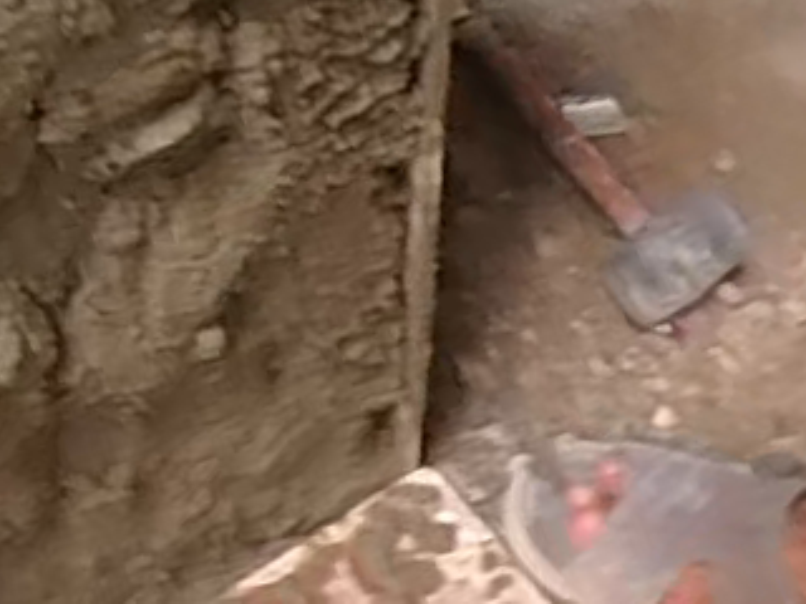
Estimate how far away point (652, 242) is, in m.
0.995
